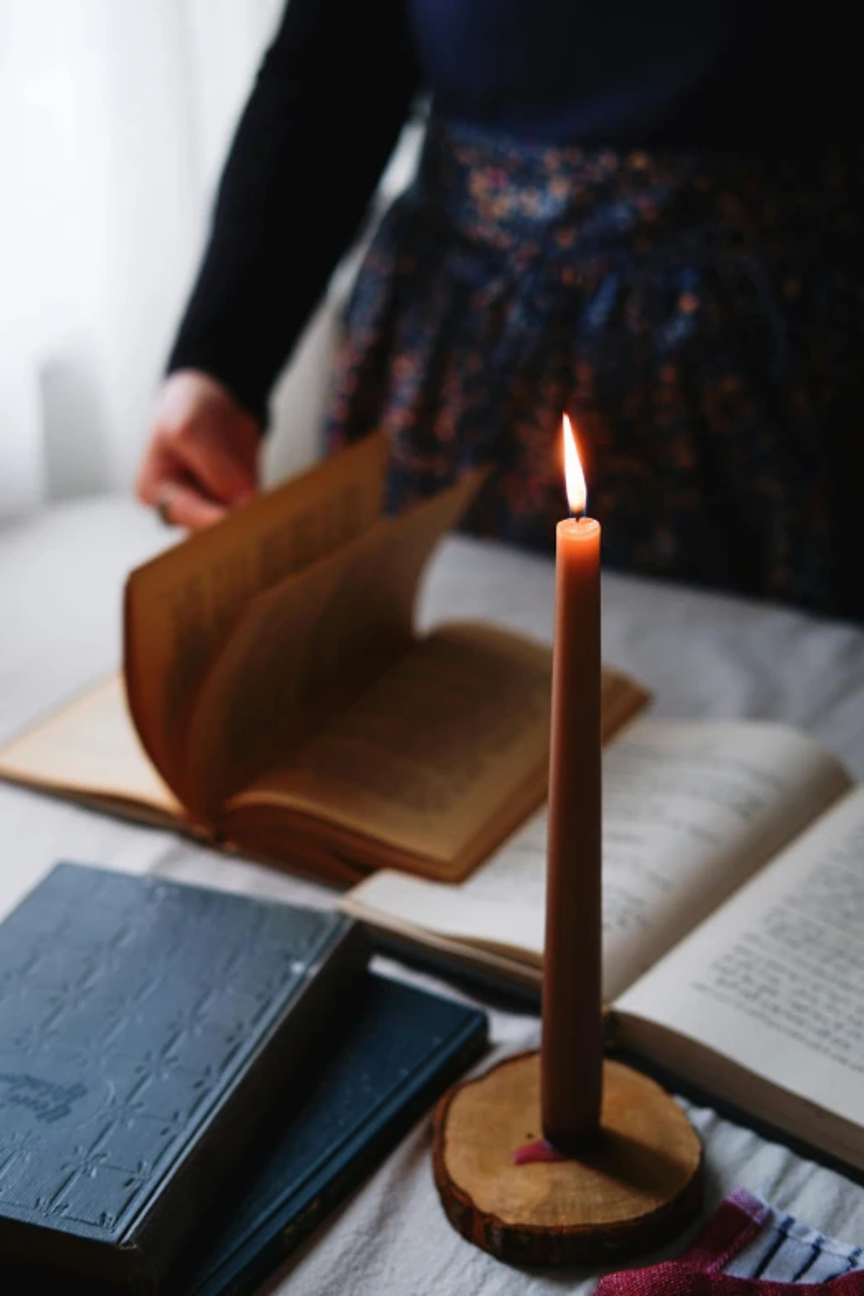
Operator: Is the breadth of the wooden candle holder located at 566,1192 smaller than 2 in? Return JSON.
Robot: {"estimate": false}
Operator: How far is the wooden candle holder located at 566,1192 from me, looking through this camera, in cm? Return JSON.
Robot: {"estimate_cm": 83.4}
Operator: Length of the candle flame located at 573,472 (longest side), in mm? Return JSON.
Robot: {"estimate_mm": 35}
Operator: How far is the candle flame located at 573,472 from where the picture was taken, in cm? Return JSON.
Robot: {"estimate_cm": 77.9}
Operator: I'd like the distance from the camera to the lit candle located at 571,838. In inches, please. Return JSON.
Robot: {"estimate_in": 31.5}
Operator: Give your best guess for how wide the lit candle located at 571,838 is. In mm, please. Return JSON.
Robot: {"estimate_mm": 18}
